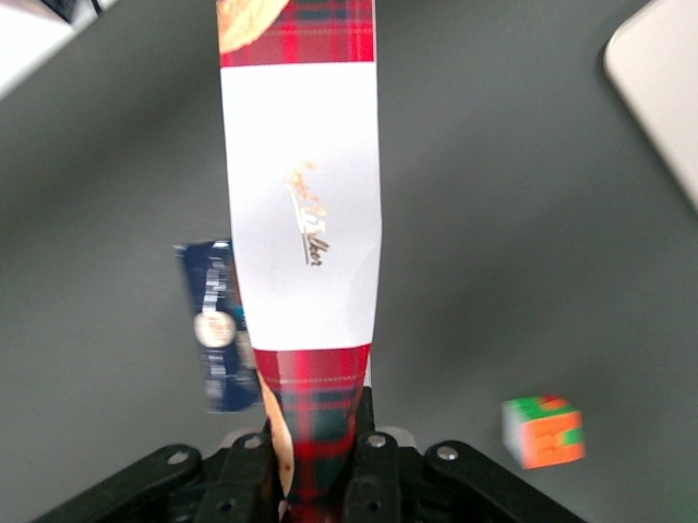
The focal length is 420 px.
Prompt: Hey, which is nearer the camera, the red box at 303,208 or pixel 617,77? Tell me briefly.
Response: Pretty sure it's the red box at 303,208.

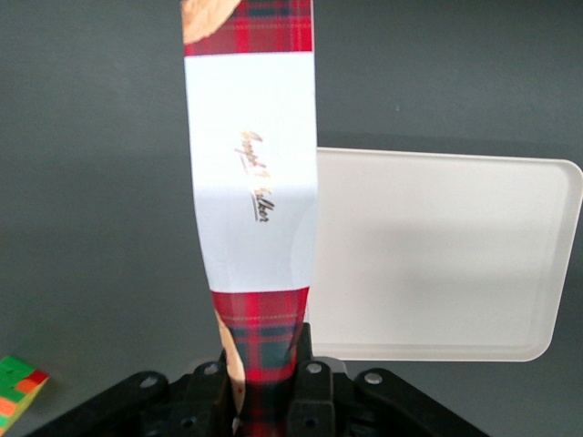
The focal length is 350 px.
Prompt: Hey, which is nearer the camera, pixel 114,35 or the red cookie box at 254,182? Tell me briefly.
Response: Pretty sure it's the red cookie box at 254,182.

